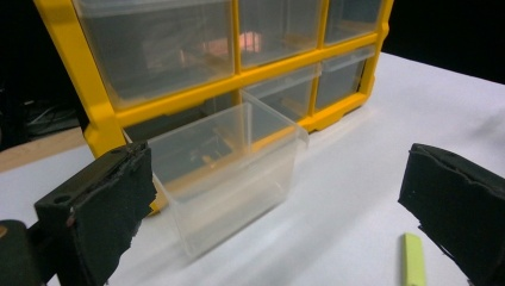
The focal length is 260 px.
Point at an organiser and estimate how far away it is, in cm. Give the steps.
Pixel: (160, 42)
Edge pixels: (93, 54), (231, 54)
Size in the image = 231 - 93 = 138 px
Actual size ≈ 11.3 cm
Distance = focal length · actual size / size in the image = 260 · 11.3 / 138 = 21.3 cm
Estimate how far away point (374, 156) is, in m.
0.338
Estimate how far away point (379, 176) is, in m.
0.309
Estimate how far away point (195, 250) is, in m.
0.216
